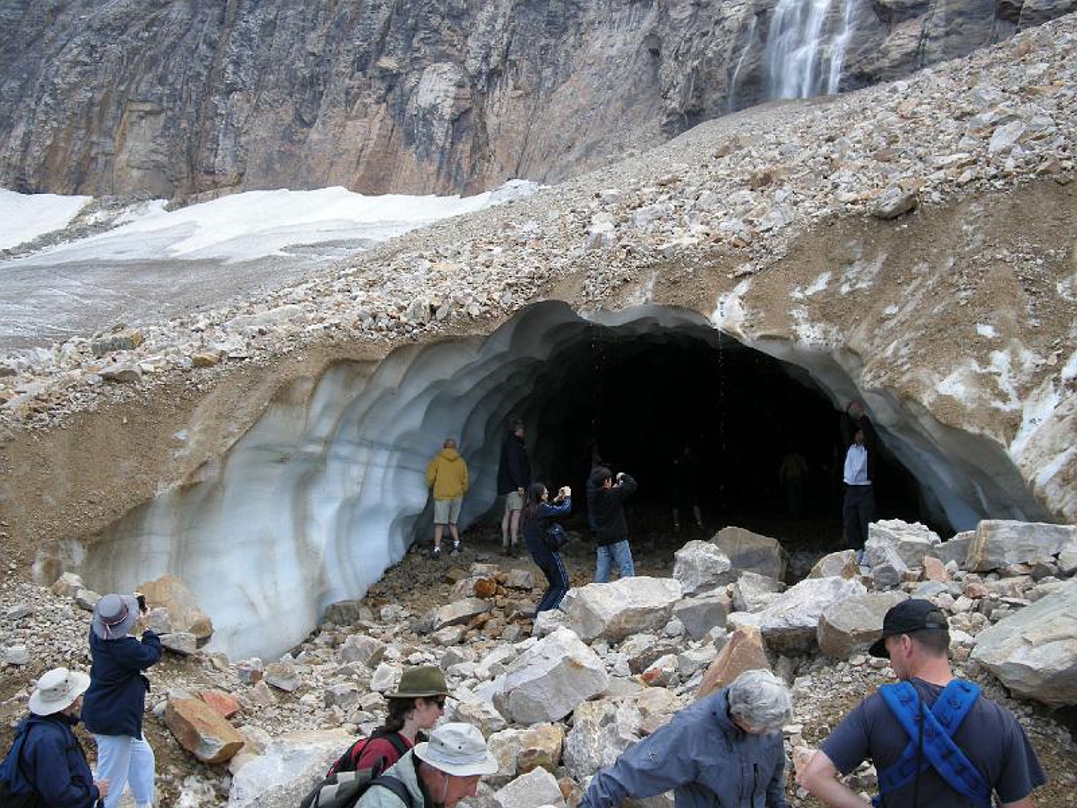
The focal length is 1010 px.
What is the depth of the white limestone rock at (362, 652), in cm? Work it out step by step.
Endpoints: (339, 650), (385, 650)
Actual span ~ 36.7 cm
Apparent span = 385 - 339 = 46 px
Distance = focal length * actual span / apparent span = 1010 * 36.7 / 46 = 805.8 cm
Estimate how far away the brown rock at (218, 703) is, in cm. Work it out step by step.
Endpoints: (201, 690), (234, 716)
Actual span ~ 26.1 cm
Apparent span = sqrt((234 - 201)**2 + (716 - 690)**2) = 42 px
Distance = focal length * actual span / apparent span = 1010 * 26.1 / 42 = 627.6 cm
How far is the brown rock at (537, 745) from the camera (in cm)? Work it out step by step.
Endpoints: (549, 723), (549, 771)
Actual span ~ 24.1 cm
Apparent span = 771 - 723 = 48 px
Distance = focal length * actual span / apparent span = 1010 * 24.1 / 48 = 507.1 cm
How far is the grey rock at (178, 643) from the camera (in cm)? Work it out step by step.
Endpoints: (160, 642), (198, 642)
Actual span ~ 24.6 cm
Apparent span = 198 - 160 = 38 px
Distance = focal length * actual span / apparent span = 1010 * 24.6 / 38 = 653.8 cm
